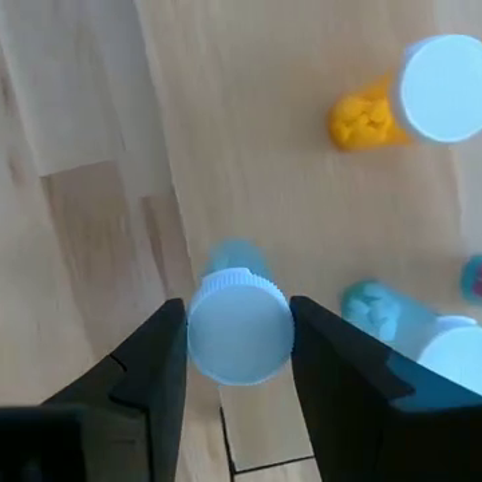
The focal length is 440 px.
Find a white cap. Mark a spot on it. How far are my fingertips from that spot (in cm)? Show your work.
Where the fingertips would meet: at (242, 315), depth ≈ 10.9 cm
White cap: at (240, 316), depth ≈ 9.7 cm
Ahead = object depth − fingertip depth = 9.7 − 10.9 = -1.2 cm
Right of the fingertips ≈ -0.2 cm
Down from the fingertips ≈ -0.2 cm
Total distance = √(ahead² + right² + down²) = √((-1.2)² + (-0.2)² + (-0.2)²) = 1.2 cm
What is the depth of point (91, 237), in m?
0.217
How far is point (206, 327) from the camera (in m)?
0.097
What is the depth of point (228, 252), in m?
0.174
